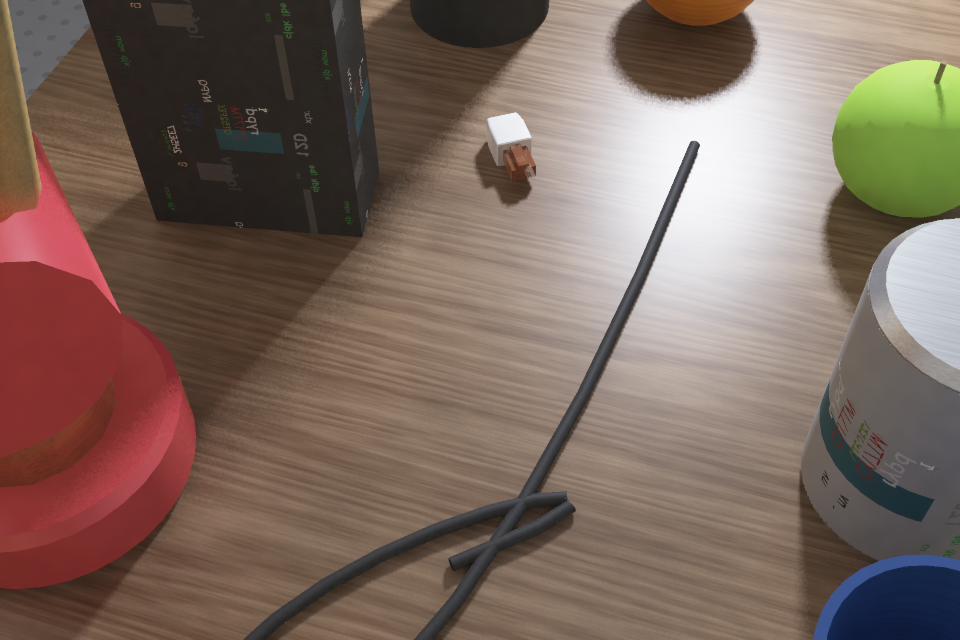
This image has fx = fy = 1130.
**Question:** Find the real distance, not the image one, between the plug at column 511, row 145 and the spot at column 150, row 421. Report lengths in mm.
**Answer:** 216 millimetres

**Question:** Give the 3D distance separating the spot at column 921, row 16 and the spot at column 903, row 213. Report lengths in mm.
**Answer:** 171 millimetres

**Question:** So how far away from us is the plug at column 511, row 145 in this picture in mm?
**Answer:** 530 millimetres

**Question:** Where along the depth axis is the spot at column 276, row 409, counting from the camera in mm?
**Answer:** 453 millimetres

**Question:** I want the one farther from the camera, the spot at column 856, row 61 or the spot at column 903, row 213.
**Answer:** the spot at column 856, row 61

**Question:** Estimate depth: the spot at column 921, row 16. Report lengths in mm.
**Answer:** 608 millimetres

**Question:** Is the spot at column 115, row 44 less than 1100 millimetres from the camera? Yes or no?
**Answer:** yes

